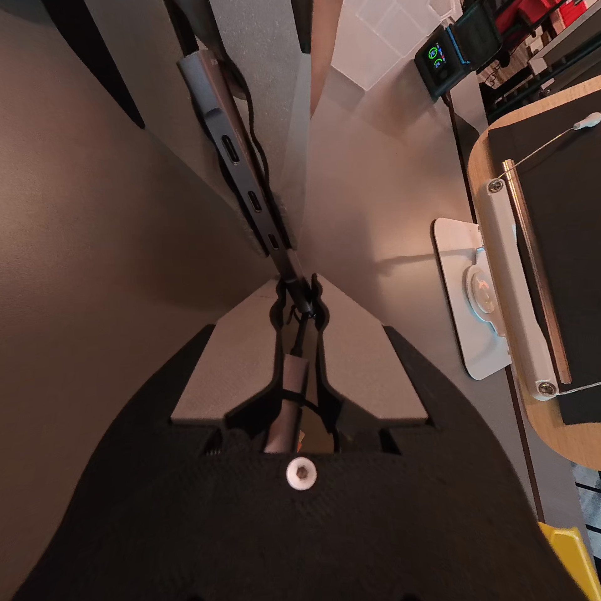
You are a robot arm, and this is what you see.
Is the spot at [551, 205] less than 16 centimetres away from where the picture was taken? Answer: No.
Camera-wise, the spot at [264, 215] or the spot at [352, 96], which is closer? Answer: The spot at [264, 215].
At what distance from the camera does the spot at [229, 468] appear? Answer: 5.0 centimetres.
